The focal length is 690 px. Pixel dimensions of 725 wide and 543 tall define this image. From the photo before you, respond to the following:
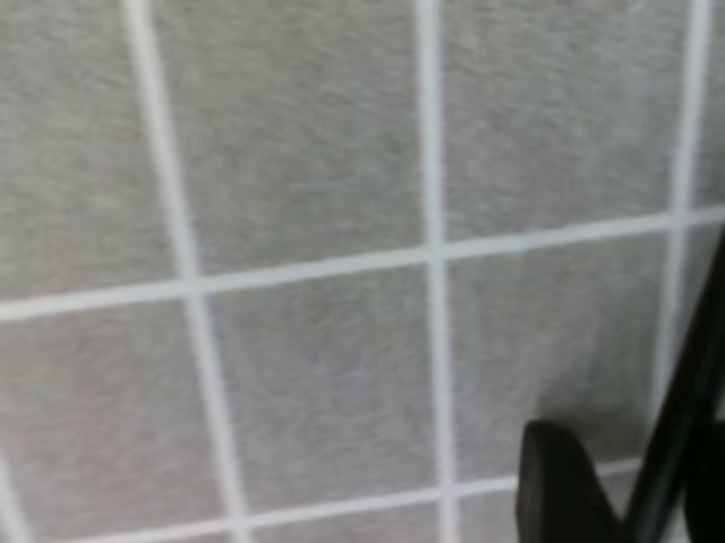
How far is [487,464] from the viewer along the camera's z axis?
34.5 cm

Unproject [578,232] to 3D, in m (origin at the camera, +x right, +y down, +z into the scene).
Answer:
(0.098, -0.026, 0.297)

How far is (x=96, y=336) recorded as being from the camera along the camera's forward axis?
296mm

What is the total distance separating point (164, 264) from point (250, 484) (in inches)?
4.76

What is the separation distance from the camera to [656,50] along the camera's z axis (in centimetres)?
26.8

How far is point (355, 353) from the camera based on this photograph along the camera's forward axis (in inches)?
12.26

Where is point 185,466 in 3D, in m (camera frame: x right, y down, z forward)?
(-0.078, 0.083, 0.328)

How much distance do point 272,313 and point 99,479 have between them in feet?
0.388

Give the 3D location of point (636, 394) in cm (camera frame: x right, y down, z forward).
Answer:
(13.8, 5.0, 33.6)

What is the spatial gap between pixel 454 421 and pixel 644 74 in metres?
0.172

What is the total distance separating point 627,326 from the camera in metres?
0.319

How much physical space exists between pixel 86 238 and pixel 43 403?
0.082m

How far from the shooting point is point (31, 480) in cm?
32.3

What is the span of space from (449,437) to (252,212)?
0.147 meters

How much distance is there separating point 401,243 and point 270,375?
0.278 ft

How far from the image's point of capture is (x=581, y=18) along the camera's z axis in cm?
26.1

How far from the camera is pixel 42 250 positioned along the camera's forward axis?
10.95 inches

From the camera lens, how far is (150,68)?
0.253 metres
